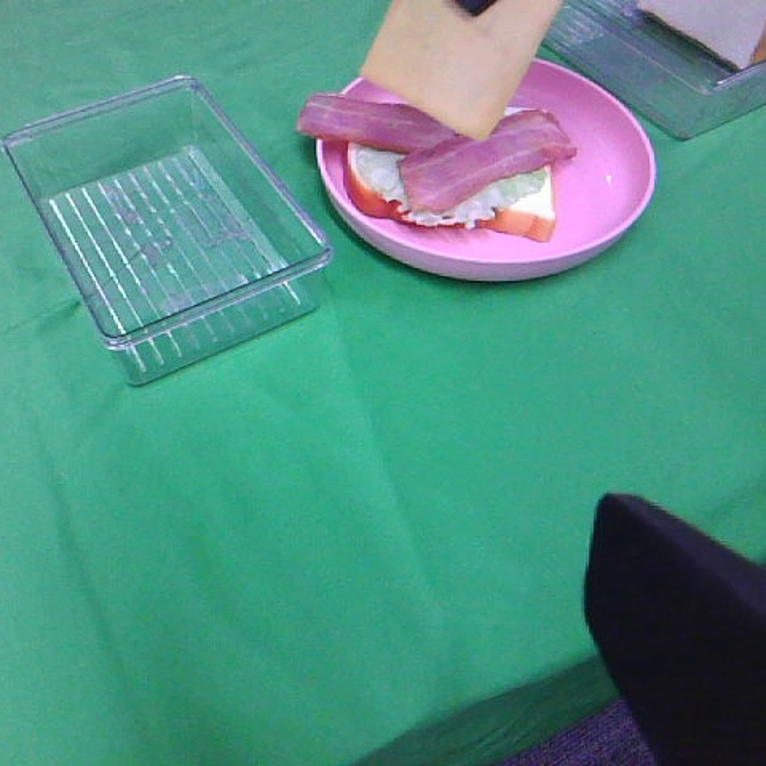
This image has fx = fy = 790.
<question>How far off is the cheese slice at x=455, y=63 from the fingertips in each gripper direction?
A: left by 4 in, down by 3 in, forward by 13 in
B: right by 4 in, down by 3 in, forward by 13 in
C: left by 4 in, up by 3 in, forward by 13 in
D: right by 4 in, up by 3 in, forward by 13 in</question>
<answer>D</answer>
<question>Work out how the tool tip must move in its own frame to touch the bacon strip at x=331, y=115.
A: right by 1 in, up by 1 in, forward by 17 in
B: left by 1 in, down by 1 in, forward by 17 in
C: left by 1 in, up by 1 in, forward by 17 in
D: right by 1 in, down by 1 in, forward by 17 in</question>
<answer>A</answer>
